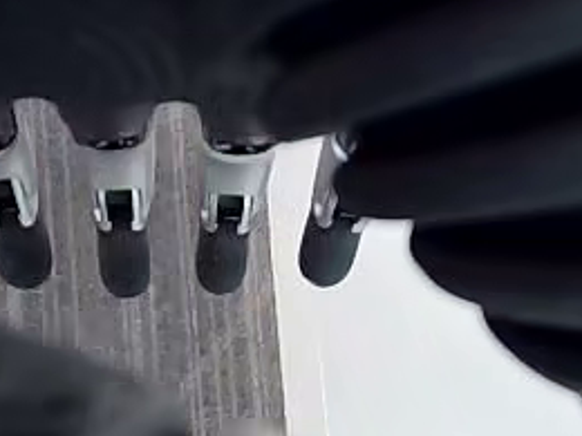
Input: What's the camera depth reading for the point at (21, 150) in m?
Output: 0.132
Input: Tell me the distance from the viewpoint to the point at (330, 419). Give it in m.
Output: 0.610
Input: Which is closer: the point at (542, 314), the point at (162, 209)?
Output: point at (542, 314)
